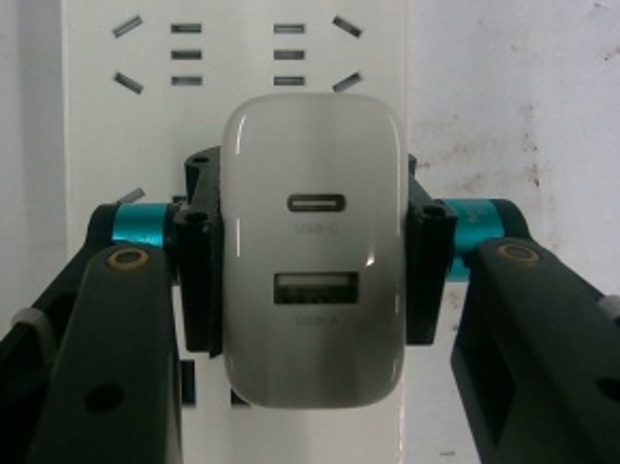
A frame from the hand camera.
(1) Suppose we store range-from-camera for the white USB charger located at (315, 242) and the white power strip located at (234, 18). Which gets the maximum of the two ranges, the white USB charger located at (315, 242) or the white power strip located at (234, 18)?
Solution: the white power strip
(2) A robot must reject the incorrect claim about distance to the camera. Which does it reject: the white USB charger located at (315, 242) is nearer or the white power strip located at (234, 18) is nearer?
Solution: the white power strip is nearer
